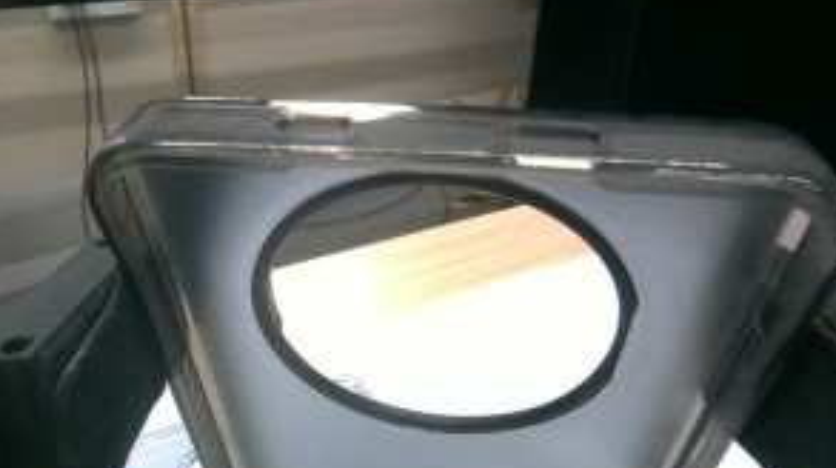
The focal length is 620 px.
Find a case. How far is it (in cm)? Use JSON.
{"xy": [706, 206], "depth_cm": 6.1}
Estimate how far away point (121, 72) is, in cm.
132.0
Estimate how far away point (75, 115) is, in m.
1.310
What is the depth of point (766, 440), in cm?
7.9
